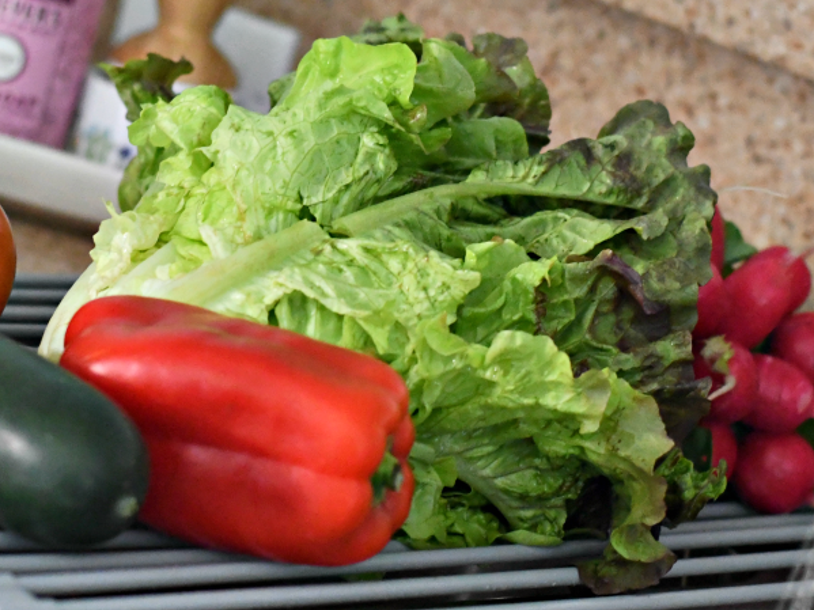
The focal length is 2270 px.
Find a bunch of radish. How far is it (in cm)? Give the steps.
Position in the image: (771, 371)
Edge pixels: (719, 208), (780, 512)
Apparent size = √((780 − 719)² + (512 − 208)²) = 310 px
Physical size ≈ 12.9 cm
Distance from the camera = focal length × physical size ÷ apparent size = 2270 × 12.9 ÷ 310 = 94.5 cm
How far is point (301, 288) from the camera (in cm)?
78.4
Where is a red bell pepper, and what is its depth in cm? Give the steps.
Position in the image: (252, 431)
Edge pixels: (69, 322), (405, 515)
Apparent size = √((405 − 69)² + (515 − 322)²) = 387 px
Physical size ≈ 12.7 cm
Distance from the camera = focal length × physical size ÷ apparent size = 2270 × 12.7 ÷ 387 = 74.5 cm
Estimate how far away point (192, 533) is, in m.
0.757
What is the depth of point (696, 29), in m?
1.106
